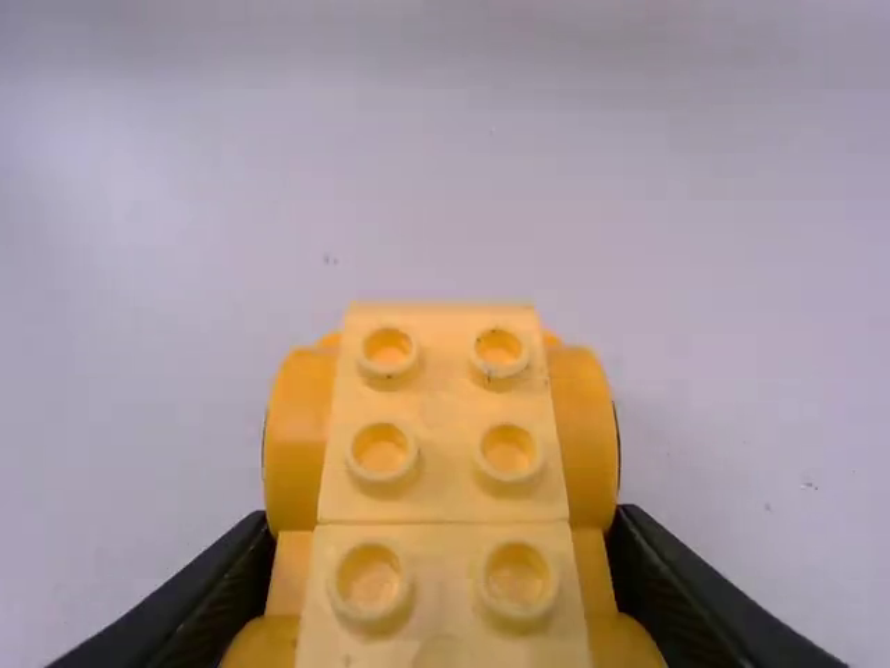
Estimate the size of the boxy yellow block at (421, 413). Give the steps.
Physical size: about 2.9 cm
Endpoints: (331, 413), (552, 413)
Size in pixels = 552 - 331 = 221 px
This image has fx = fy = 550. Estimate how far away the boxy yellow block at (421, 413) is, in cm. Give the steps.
Distance = focal length * physical size / size in pixels = 550 * 2.9 / 221 = 7.2 cm
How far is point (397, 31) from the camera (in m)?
0.237
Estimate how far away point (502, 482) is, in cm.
6.5
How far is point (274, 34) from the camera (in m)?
0.237
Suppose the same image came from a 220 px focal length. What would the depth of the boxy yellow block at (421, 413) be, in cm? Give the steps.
Distance = focal length * physical size / size in pixels = 220 * 2.9 / 221 = 2.9 cm
